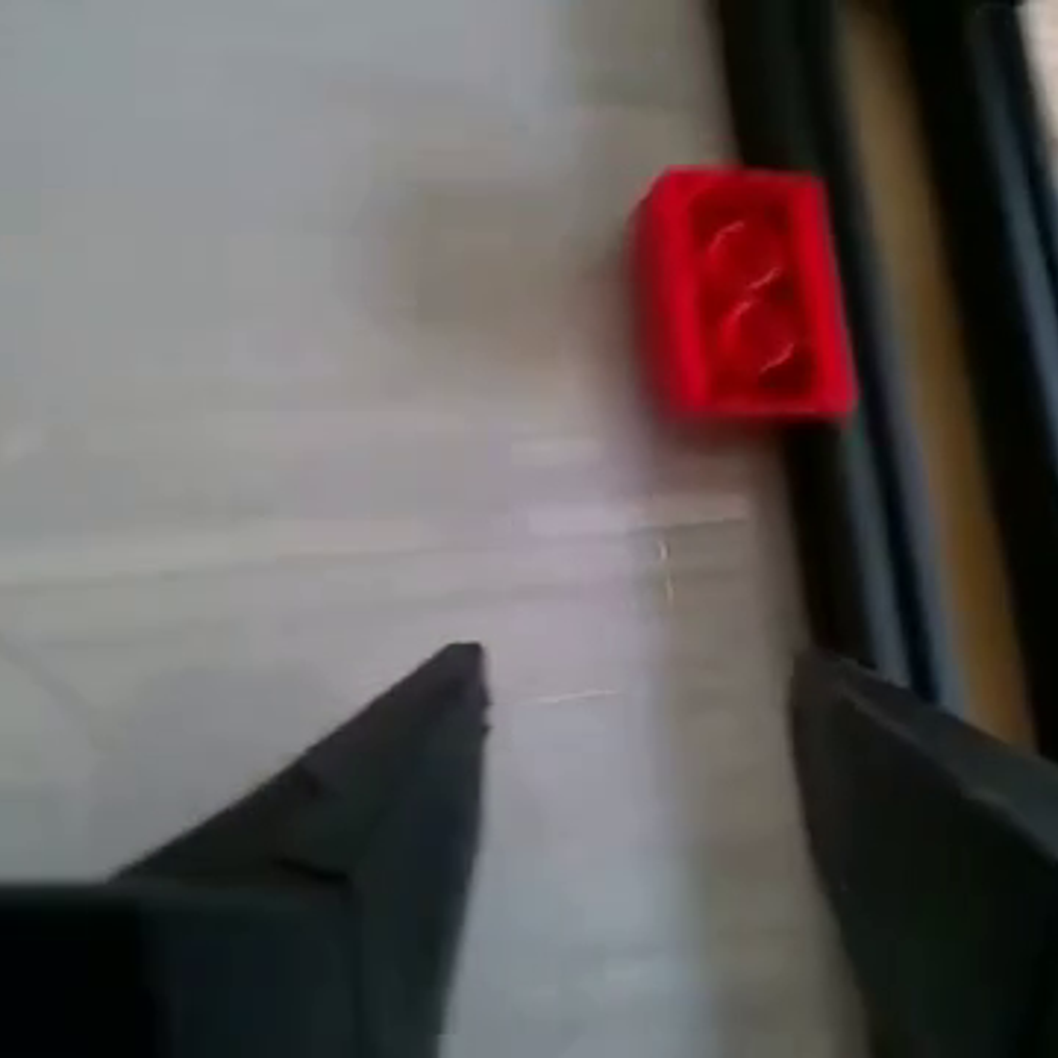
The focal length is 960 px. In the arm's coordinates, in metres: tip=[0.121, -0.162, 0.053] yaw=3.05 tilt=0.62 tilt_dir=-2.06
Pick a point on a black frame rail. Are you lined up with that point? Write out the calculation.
Black frame rail: at (839, 442)
Going straight down, the gripper lands at: (509, 701)
Error right in the picture ~ 0.066 m
Error up in the picture ~ 0.052 m
Picture right, in the arm's axes = (cos(yaw), sin(yaw)) = (cos(3.05), sin(3.05)) = (-0.996, 0.091)
Picture up, in the arm's axes = (-sin(yaw), cos(yaw)) = (-0.091, -0.996)
Move = error right * picture right + error up * picture up = 0.066 * (-0.996, 0.091) + 0.052 * (-0.091, -0.996) = (-0.070, -0.046) m
Target = tip + move = (0.121, -0.162) + (-0.070, -0.046) = (0.051, -0.208) m
Distance to move = sqrt((-0.070)**2 + (-0.046)**2) = 0.084 m
Lined up (within 0.02 m)? 0.084 >= 0.02, so no
